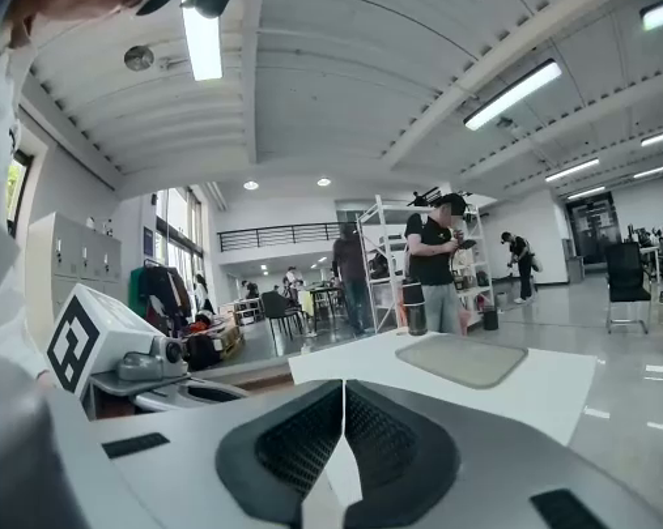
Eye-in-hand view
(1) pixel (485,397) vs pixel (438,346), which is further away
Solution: pixel (438,346)
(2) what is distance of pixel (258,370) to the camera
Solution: 2.14 m
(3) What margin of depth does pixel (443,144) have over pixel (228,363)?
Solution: 0.45 m
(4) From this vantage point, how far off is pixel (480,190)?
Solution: 3.97 m
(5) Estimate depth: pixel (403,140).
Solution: 2.49 m
